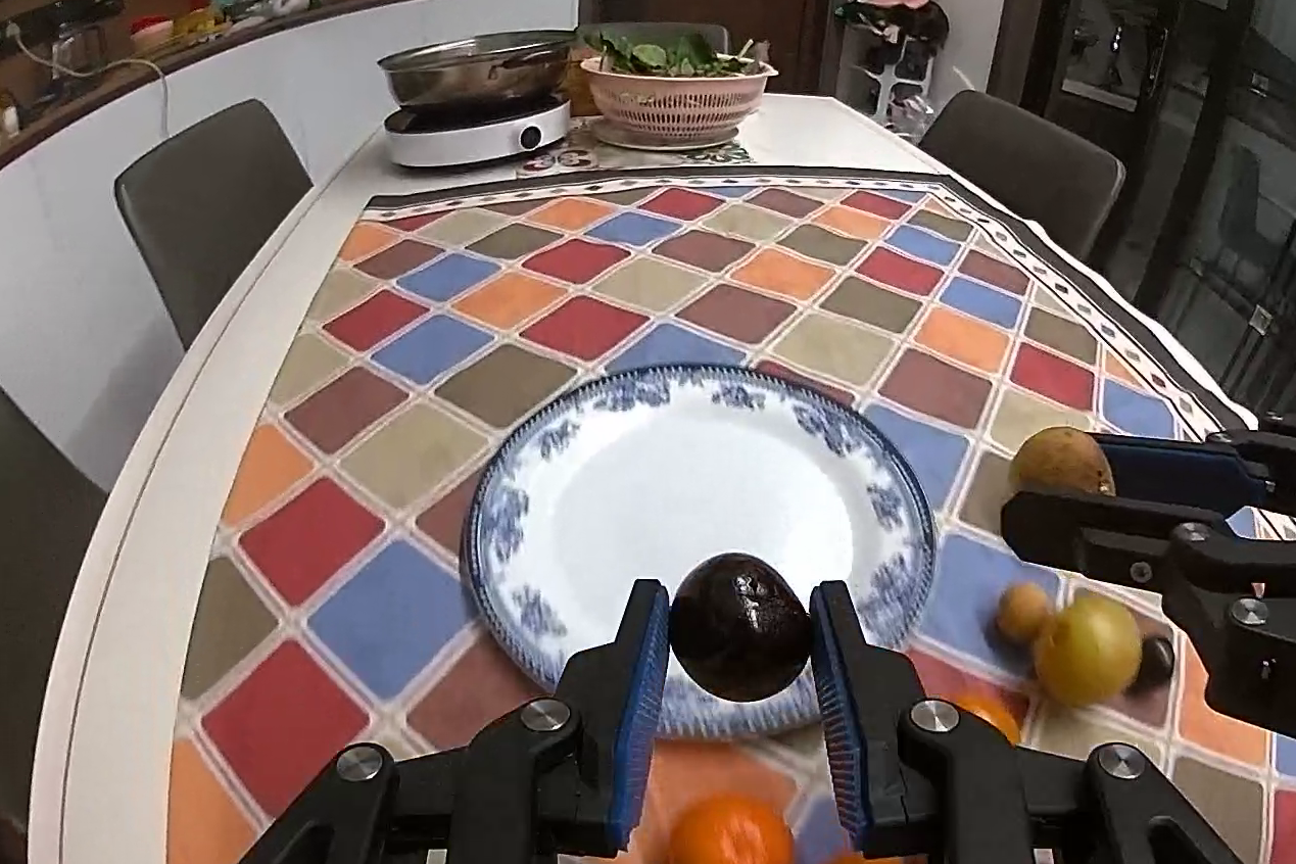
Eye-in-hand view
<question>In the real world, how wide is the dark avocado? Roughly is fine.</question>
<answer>3 centimetres</answer>
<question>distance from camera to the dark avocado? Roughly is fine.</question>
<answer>11 centimetres</answer>
